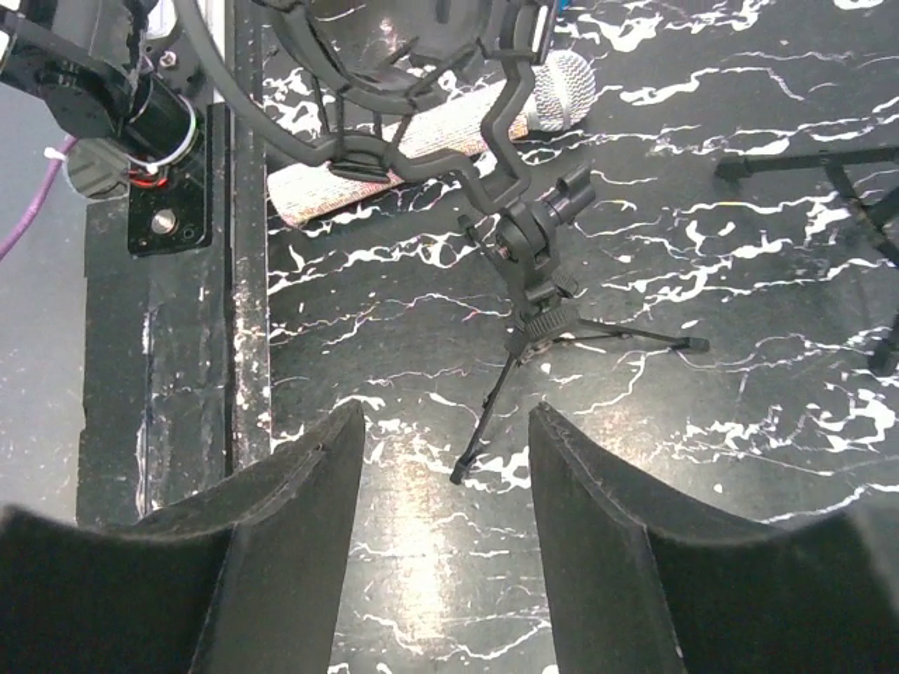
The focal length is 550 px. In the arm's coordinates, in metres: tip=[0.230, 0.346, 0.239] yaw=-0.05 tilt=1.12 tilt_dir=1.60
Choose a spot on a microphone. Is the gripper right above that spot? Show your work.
Microphone: at (304, 193)
Going straight down, the gripper lands at: (500, 455)
Error right in the picture ~ -0.130 m
Error up in the picture ~ 0.179 m
Picture right, in the arm's axes = (cos(yaw), sin(yaw)) = (cos(-0.05), sin(-0.05)) = (0.999, -0.050)
Picture up, in the arm's axes = (-sin(yaw), cos(yaw)) = (0.050, 0.999)
Move = error right * picture right + error up * picture up = -0.130 * (0.999, -0.050) + 0.179 * (0.050, 0.999) = (-0.121, 0.185) m
Target = tip + move = (0.230, 0.346) + (-0.121, 0.185) = (0.109, 0.531) m
Distance to move = sqrt((-0.121)**2 + 0.185**2) = 0.221 m
Lined up (within 0.02 m)? 0.221 >= 0.02, so no
